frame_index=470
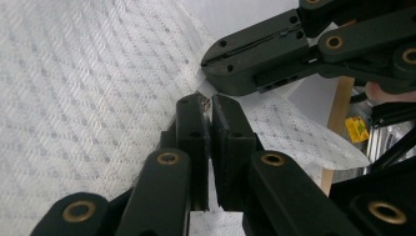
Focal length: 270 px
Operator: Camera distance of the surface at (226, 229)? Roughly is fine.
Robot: Close to 11 cm.
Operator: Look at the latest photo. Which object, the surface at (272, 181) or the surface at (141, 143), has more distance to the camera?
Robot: The surface at (141, 143) is the farther one.
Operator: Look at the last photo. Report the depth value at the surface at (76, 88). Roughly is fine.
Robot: Close to 10 cm.
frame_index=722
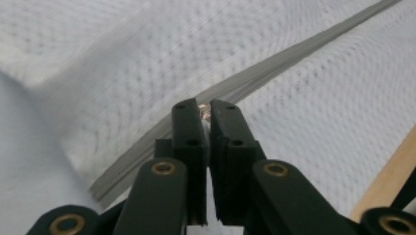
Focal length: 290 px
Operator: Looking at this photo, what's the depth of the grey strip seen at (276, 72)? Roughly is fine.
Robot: 19 cm or so.
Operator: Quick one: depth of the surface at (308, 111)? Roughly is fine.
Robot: Somewhere near 20 cm.
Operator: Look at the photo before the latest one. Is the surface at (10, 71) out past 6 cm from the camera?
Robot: yes
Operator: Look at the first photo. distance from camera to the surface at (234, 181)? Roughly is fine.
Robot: Looks like 8 cm.
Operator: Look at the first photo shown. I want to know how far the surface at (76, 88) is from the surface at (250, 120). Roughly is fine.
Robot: Roughly 7 cm in a straight line.
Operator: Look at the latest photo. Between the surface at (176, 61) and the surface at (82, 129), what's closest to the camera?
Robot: I'd say the surface at (82, 129).
